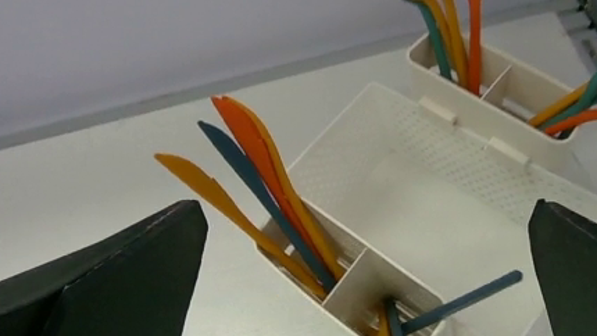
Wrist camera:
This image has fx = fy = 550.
Prompt: How much reach is still needed along the approach axis to get level with the narrow two-part bin seen at <365, 285>, in centimeters? Use a full sentence.
Response: Ignoring sideways offset, the narrow two-part bin seen at <365, 285> is ahead of the fingertips along the gripper's pointing direction by 7.2 cm.

Prompt: Relative to my fingertips, how far to the side is the narrow two-part bin seen at <365, 285>, in centimeters? Use a full sentence.
Response: The left/right displacement of the narrow two-part bin seen at <365, 285> relative to the tool tip is 0.1 cm right.

